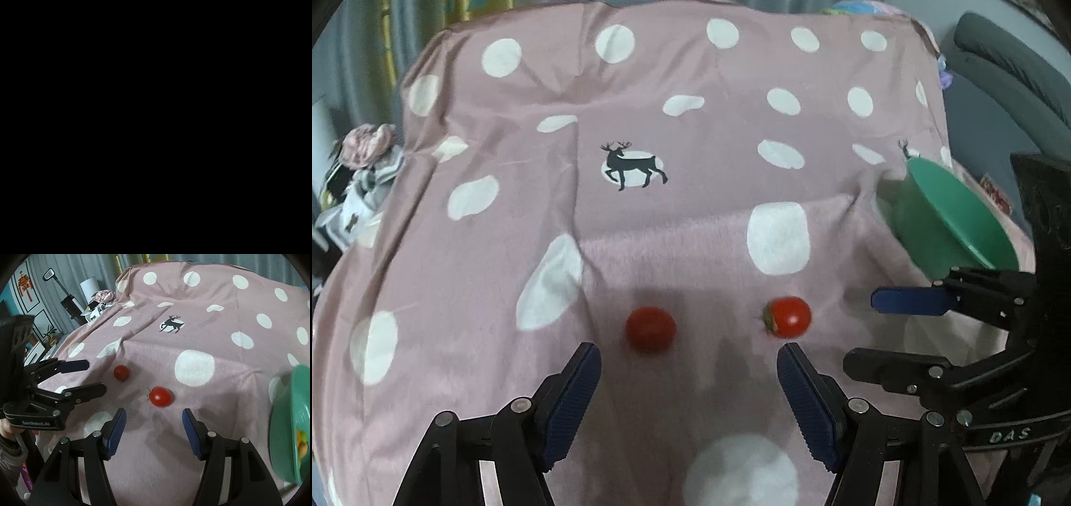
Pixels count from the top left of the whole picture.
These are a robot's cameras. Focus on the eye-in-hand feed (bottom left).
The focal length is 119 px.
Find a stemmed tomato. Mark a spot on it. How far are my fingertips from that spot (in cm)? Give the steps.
Where the fingertips would meet: pixel (156, 413), depth ≈ 12.9 cm
Stemmed tomato: pixel (160, 396), depth ≈ 16.4 cm
Forward = object depth - fingertip depth = 16.4 - 12.9 = 3.5 cm
Right of the fingertips ≈ 0.6 cm
Down from the fingertips ≈ -1.4 cm
Straight-line distance = sqrt(forward^2 + right^2 + down^2) = sqrt(3.5^2 + 0.6^2 + (-1.4)^2) = 3.8 cm
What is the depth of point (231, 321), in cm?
27.2
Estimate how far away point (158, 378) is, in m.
0.209
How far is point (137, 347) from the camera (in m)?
0.232
